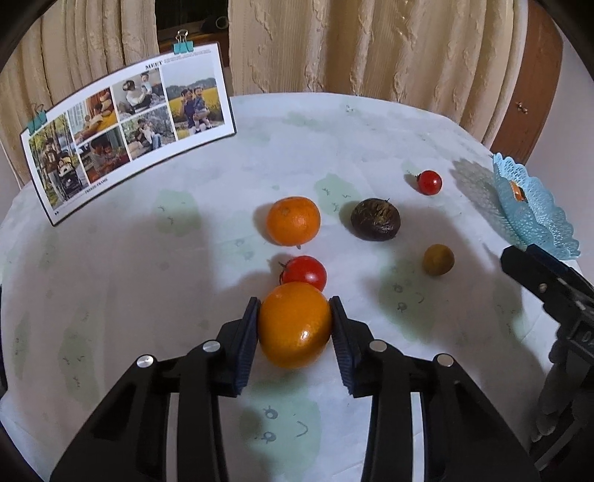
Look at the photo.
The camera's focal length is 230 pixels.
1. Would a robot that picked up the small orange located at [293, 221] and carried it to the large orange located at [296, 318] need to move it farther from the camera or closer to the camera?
closer
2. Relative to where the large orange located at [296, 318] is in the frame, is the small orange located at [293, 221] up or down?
up
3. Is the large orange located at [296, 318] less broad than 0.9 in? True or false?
false
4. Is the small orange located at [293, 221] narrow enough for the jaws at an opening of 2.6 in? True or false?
true
